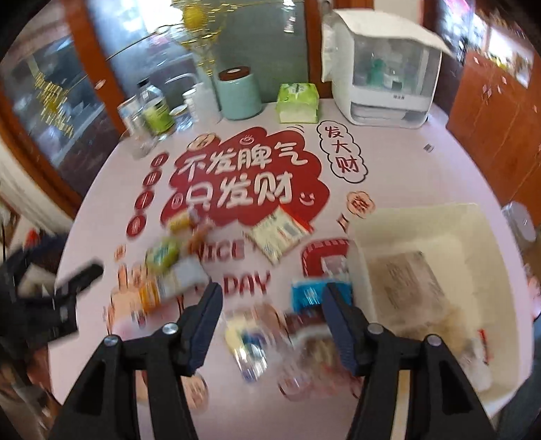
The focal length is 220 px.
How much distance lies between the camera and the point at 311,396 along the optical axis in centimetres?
19.6

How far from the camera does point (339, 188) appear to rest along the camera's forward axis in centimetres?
36.6

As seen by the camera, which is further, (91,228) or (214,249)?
(91,228)

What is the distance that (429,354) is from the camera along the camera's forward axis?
0.164ft

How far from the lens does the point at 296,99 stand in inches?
17.66

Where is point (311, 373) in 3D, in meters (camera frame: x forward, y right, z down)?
(0.188, 0.045, 0.168)

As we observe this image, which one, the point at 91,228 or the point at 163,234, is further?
the point at 91,228

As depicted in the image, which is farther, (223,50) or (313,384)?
(223,50)

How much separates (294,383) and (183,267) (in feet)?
0.76

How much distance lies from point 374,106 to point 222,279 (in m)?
0.50

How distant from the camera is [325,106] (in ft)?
1.76

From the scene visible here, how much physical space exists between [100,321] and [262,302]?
0.32 meters

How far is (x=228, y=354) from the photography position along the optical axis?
9.43 inches

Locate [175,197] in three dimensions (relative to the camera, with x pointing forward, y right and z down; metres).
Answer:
(0.407, -0.196, -0.047)

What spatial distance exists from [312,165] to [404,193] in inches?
7.43

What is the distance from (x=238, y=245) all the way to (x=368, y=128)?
0.42 m

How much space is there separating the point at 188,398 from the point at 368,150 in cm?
56.0

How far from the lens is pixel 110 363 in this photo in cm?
4.6

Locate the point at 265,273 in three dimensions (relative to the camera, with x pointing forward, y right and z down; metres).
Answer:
(0.299, -0.008, 0.077)

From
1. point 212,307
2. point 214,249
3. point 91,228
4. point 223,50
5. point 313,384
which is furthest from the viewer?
point 223,50

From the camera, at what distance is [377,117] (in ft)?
1.48

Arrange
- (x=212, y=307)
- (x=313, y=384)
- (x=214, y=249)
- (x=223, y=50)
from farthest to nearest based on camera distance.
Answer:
(x=223, y=50) > (x=214, y=249) > (x=313, y=384) > (x=212, y=307)

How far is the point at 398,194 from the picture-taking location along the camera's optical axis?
13.57 inches
